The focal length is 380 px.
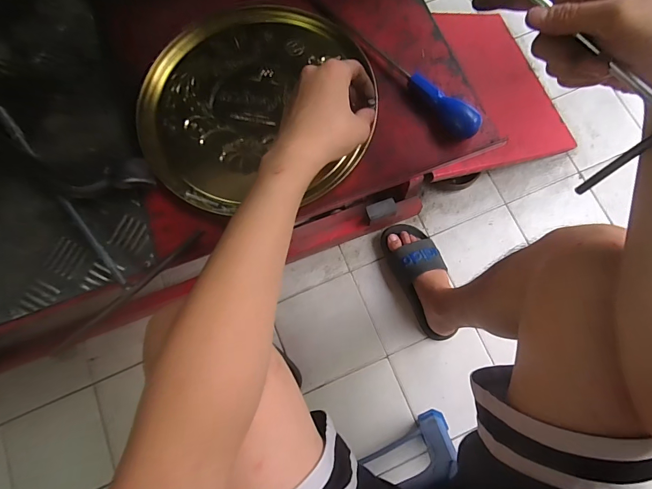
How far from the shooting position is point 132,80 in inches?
17.72

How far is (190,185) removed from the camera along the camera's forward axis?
41.1 centimetres

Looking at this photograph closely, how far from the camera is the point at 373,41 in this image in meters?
0.440

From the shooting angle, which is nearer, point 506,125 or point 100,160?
point 100,160

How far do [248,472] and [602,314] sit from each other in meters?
0.314

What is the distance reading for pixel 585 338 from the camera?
30.8cm

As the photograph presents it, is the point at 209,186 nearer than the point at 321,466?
No

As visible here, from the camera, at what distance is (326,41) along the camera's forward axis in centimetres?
43.6

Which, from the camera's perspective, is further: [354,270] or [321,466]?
[354,270]

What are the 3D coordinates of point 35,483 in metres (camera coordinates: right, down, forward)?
(-0.557, 0.462, 0.782)

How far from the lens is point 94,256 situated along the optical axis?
39.9 cm

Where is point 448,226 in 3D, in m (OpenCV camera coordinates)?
(0.280, -0.041, 0.837)

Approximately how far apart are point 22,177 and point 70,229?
0.285 feet

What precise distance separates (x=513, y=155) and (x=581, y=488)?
636 millimetres

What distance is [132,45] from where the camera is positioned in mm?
464

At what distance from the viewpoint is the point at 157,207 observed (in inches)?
16.06

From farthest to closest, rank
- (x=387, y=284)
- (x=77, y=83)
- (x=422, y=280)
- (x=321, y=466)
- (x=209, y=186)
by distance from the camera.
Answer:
1. (x=387, y=284)
2. (x=422, y=280)
3. (x=77, y=83)
4. (x=209, y=186)
5. (x=321, y=466)

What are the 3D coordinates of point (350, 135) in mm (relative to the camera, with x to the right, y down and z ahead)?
(22, -96, 329)

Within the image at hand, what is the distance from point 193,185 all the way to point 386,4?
31.6 centimetres

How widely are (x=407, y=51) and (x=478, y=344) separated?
0.583 m

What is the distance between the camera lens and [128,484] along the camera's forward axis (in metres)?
0.234

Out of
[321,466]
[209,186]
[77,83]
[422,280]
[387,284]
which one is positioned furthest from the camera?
[387,284]

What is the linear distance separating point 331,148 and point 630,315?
0.268 meters
